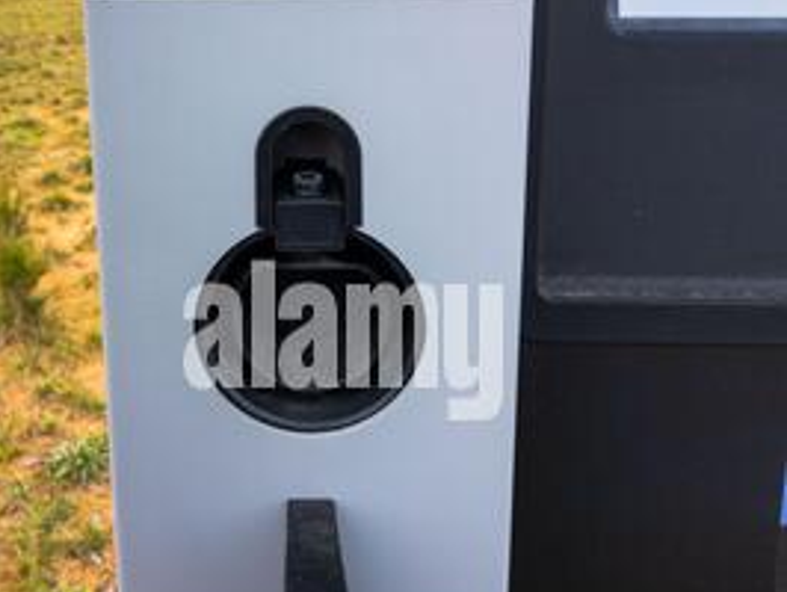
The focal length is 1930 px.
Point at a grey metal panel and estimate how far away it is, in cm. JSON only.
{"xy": [202, 208], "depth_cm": 72.0}
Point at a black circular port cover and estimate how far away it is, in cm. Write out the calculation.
Pixel: (353, 347)
Endpoints: (196, 330), (424, 335)
Apparent span = √((424 - 196)² + (335 - 330)²) = 228 px
Physical span ≈ 8.9 cm
Distance = focal length · physical span / apparent span = 1930 · 8.9 / 228 = 75.3 cm
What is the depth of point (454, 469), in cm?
74.7
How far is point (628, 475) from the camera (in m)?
0.798
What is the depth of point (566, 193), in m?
0.787
